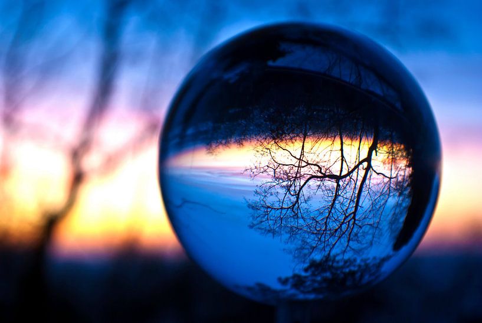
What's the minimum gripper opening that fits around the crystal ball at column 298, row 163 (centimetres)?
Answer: Somewhere near 8.0cm.
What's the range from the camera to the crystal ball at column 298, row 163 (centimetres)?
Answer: The camera is 17.3cm from the crystal ball at column 298, row 163.
